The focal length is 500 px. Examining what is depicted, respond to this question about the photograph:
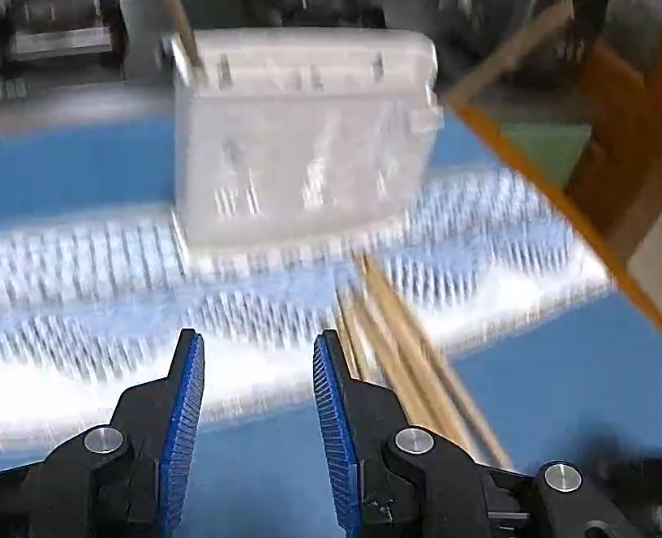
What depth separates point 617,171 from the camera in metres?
0.91

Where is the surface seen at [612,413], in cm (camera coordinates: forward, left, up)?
(32.9, -21.8, -11.3)

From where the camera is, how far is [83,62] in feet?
1.88

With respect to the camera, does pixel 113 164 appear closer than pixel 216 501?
No

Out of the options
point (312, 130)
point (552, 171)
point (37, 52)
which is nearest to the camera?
point (312, 130)

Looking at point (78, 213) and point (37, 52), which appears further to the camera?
point (37, 52)

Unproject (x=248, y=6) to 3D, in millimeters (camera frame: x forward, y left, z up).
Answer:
(816, 140, 479)

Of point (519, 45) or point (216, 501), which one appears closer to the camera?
point (216, 501)

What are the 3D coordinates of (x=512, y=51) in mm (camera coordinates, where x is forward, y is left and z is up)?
(307, -130, 145)

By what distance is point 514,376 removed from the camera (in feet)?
1.11

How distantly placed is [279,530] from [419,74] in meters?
0.33

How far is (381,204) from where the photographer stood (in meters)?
0.38

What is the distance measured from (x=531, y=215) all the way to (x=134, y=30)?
0.63m

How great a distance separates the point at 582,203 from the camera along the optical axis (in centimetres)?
100.2

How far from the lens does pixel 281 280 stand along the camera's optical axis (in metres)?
0.36

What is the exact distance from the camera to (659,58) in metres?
0.75

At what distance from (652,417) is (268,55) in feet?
1.33

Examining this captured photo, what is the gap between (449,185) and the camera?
48.6cm

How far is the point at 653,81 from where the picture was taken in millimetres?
777

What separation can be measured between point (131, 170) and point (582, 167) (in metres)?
0.93

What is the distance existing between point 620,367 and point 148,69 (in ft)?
2.08

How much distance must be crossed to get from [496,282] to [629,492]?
209 millimetres

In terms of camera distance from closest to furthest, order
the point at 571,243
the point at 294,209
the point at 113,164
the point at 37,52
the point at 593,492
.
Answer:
the point at 593,492, the point at 294,209, the point at 113,164, the point at 571,243, the point at 37,52
